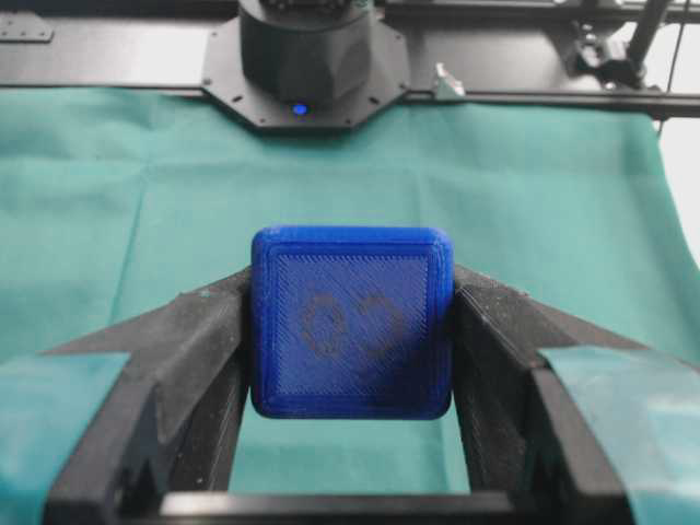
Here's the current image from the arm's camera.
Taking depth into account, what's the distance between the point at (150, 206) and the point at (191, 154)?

0.067 meters.

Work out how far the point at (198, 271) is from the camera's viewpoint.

0.546 meters.

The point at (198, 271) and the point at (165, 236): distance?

0.046 meters.

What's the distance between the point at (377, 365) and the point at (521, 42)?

0.686 meters.

